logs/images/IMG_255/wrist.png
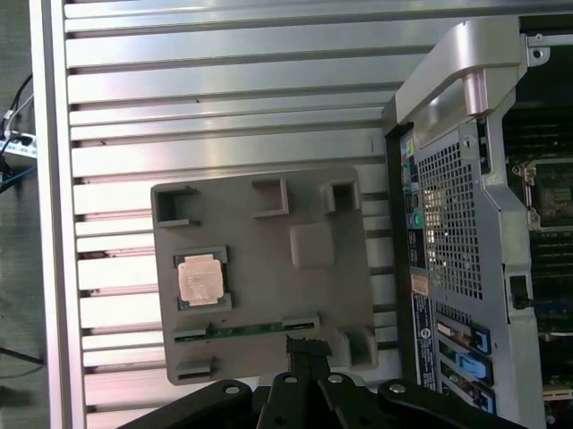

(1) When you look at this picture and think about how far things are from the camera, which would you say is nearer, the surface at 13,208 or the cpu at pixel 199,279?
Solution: The cpu at pixel 199,279.
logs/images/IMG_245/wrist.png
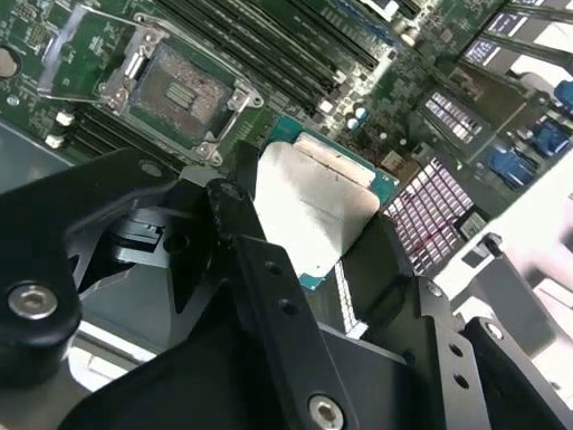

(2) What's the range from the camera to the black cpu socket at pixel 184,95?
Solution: Around 12.6 in.
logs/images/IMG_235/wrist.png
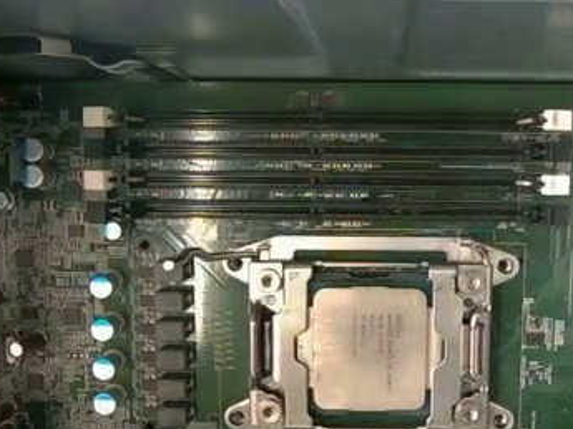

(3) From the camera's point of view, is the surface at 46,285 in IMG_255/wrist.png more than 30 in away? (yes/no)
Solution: No.
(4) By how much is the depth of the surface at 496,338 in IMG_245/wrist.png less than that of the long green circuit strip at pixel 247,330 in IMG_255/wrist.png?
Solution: 9.9 in.
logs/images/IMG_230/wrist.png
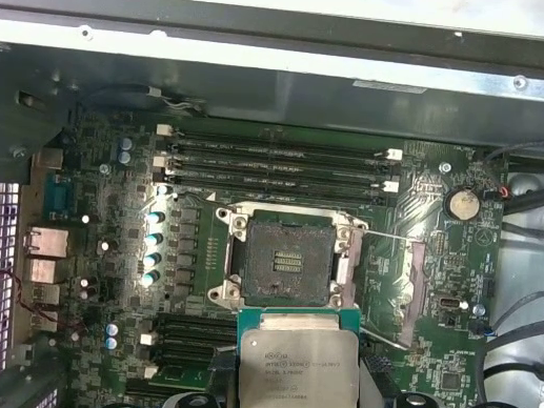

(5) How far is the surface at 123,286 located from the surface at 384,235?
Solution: Around 7.1 in.
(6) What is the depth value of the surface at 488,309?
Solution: Around 11.2 in.
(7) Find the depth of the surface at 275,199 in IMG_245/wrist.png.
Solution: Around 5.8 in.
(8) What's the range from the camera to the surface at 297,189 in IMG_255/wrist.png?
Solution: Around 14.6 in.
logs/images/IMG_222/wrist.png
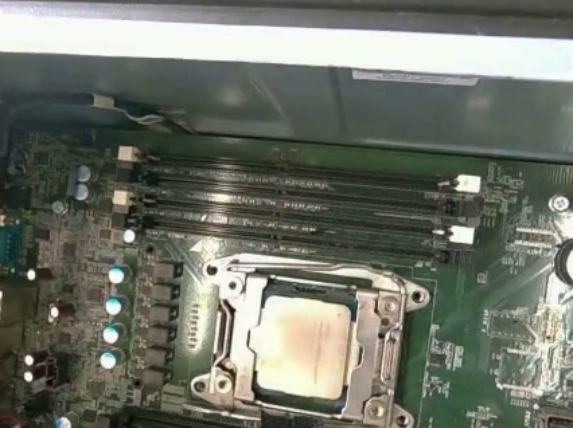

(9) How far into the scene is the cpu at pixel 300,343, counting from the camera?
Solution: Around 9.3 in.
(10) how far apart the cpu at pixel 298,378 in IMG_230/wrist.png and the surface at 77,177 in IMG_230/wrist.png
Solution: Around 8.3 in.
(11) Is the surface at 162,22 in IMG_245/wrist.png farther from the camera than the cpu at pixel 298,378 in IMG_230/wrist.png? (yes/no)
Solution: Yes.
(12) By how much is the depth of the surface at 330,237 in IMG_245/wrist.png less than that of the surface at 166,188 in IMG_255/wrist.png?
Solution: 7.1 in.
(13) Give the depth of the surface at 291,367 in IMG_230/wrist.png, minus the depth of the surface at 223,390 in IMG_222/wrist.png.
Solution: -3.7 in.
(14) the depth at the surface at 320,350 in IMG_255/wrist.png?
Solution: Around 5.7 in.
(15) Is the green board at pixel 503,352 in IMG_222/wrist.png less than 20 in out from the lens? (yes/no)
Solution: Yes.
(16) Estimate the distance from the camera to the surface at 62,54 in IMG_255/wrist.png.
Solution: Around 14.9 in.
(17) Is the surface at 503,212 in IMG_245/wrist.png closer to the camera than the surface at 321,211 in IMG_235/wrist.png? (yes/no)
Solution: Yes.
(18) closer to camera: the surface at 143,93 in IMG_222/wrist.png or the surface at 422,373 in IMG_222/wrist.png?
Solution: The surface at 143,93 in IMG_222/wrist.png.
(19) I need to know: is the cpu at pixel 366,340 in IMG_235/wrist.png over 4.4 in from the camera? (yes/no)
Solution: Yes.
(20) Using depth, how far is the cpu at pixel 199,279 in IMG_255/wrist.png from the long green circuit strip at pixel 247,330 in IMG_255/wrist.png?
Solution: Around 2.8 in.
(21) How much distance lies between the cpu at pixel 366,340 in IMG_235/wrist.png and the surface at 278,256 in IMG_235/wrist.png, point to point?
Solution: Around 1.7 in.
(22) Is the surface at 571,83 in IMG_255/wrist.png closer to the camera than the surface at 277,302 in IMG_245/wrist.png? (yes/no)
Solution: No.
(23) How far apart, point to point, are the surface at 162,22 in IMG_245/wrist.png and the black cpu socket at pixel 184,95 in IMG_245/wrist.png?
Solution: Around 2.0 in.
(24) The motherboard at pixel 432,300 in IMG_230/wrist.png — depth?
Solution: Around 11.2 in.
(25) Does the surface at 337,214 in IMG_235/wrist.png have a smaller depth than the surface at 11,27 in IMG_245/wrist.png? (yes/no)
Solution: Yes.
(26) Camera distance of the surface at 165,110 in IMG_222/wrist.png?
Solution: Around 8.8 in.
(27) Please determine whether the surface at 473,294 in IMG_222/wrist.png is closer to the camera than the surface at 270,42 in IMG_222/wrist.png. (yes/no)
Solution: No.
